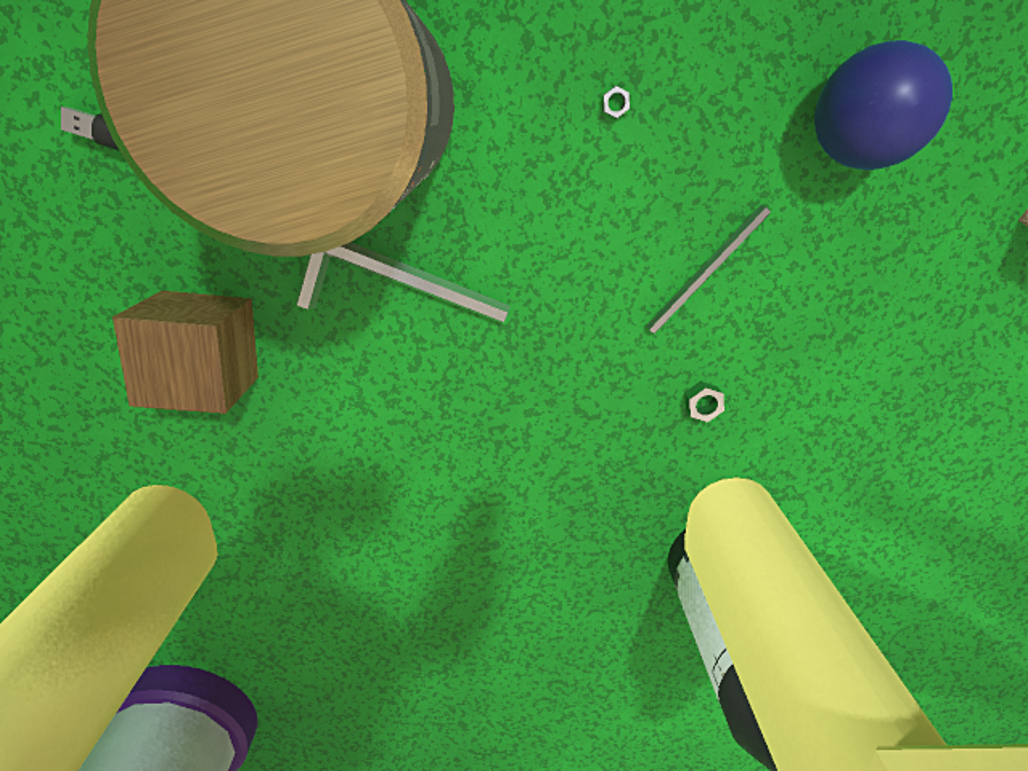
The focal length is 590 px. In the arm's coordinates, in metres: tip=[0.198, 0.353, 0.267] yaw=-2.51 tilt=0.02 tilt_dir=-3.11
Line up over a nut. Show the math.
Nut: at (625, 101)
Where the gripper would land: (477, 270)
Error right in the picture ≈ 0.060 m
Error up in the picture ≈ 0.067 m
Picture right, in the arm's axes = (cos(yaw), sin(yaw)) = (cos(-2.51), sin(-2.51)) = (-0.807, -0.590)
Picture up, in the arm's axes = (-sin(yaw), cos(yaw)) = (0.590, -0.807)
Move = error right × picture right + error up × picture up = 0.060 × (-0.807, -0.590) + 0.067 × (0.590, -0.807) = (-0.009, -0.089) m
New position = tip + move = (0.198, 0.353) + (-0.009, -0.089) = (0.189, 0.264) m
Distance to move = √((-0.009)² + (-0.089)²) = 0.089 m
Lined up before moving (within 0.02 m)? 0.089 ≥ 0.02, so no
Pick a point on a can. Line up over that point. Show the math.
Can: at (273, 111)
Where the gripper would land: (477, 270)
Error right in the picture ≈ -0.040 m
Error up in the picture ≈ 0.064 m
Picture right, in the arm's axes = (cos(yaw), sin(yaw)) = (cos(-2.51), sin(-2.51)) = (-0.807, -0.590)
Picture up, in the arm's axes = (-sin(yaw), cos(yaw)) = (0.590, -0.807)
Move = error right × picture right + error up × picture up = -0.040 × (-0.807, -0.590) + 0.064 × (0.590, -0.807) = (0.070, -0.028) m
New position = tip + move = (0.198, 0.353) + (0.070, -0.028) = (0.268, 0.325) m
Distance to move = √(0.070² + (-0.028)²) = 0.075 m
Lined up before moving (within 0.02 m)? 0.075 ≥ 0.02, so no
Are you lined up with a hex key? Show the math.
Hex key: at (397, 275)
Where the gripper would land: (477, 270)
Error right in the picture ≈ -0.034 m
Error up in the picture ≈ 0.000 m
Picture right, in the arm's axes = (cos(yaw), sin(yaw)) = (cos(-2.51), sin(-2.51)) = (-0.807, -0.590)
Picture up, in the arm's axes = (-sin(yaw), cos(yaw)) = (0.590, -0.807)
Move = error right × picture right + error up × picture up = -0.034 × (-0.807, -0.590) + 0.000 × (0.590, -0.807) = (0.027, 0.020) m
New position = tip + move = (0.198, 0.353) + (0.027, 0.020) = (0.225, 0.373) m
Distance to move = √(0.027² + 0.020²) = 0.034 m
Lined up (within 0.02 m)? 0.034 ≥ 0.02, so no
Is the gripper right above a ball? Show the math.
Ball: at (884, 105)
Where the gripper would land: (477, 270)
Error right in the picture ≈ 0.140 m
Error up in the picture ≈ 0.063 m
Picture right, in the arm's axes = (cos(yaw), sin(yaw)) = (cos(-2.51), sin(-2.51)) = (-0.807, -0.590)
Picture up, in the arm's axes = (-sin(yaw), cos(yaw)) = (0.590, -0.807)
Move = error right × picture right + error up × picture up = 0.140 × (-0.807, -0.590) + 0.063 × (0.590, -0.807) = (-0.076, -0.133) m
New position = tip + move = (0.198, 0.353) + (-0.076, -0.133) = (0.122, 0.220) m
Distance to move = √((-0.076)² + (-0.133)²) = 0.153 m
Lined up (within 0.02 m)? 0.153 ≥ 0.02, so no
